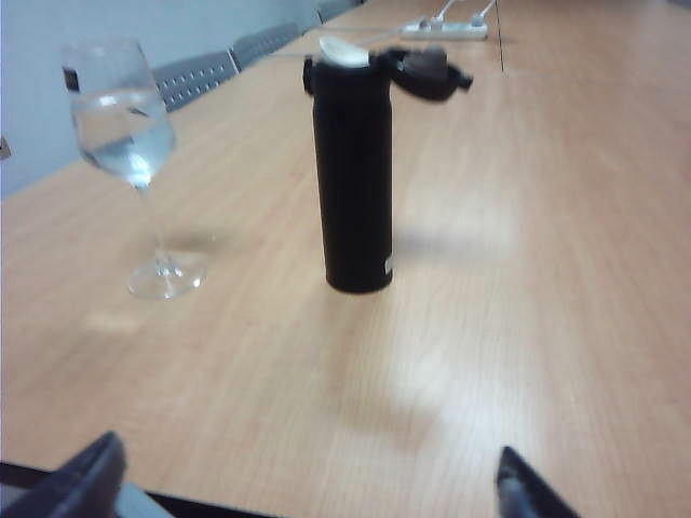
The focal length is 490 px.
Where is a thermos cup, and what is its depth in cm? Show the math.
Position in the image: (352, 183)
Edge pixels: (366, 292), (390, 46)
Apparent span = √((390 - 366)² + (292 - 46)²) = 247 px
True span ≈ 21.0 cm
Distance = focal length × true span / apparent span = 490 × 21.0 / 247 = 41.7 cm
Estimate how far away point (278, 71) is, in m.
1.36
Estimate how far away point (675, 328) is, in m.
0.40
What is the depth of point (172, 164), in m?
0.79
